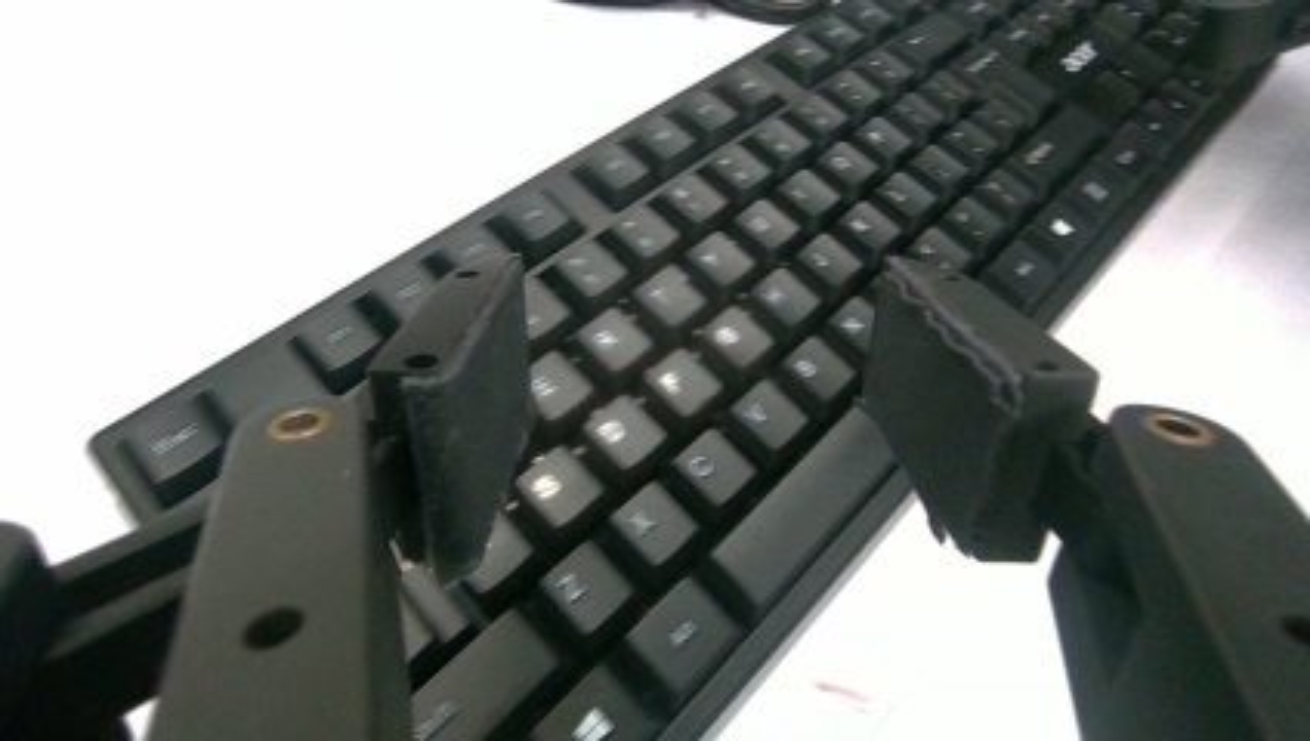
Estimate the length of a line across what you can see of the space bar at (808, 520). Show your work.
True size ~ 1.6 cm
Endpoints: (773, 488), (828, 538)
Apparent size = sqrt((828 - 773)**2 + (538 - 488)**2) = 74 px
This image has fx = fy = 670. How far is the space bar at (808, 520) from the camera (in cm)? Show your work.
Depth = focal length * true size / apparent size = 670 * 1.6 / 74 = 14.5 cm
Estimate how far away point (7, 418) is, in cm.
15.3
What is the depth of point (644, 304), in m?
0.165
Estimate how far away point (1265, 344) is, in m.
0.210
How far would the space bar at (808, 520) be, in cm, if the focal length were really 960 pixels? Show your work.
Depth = focal length * true size / apparent size = 960 * 1.6 / 74 = 20.8 cm
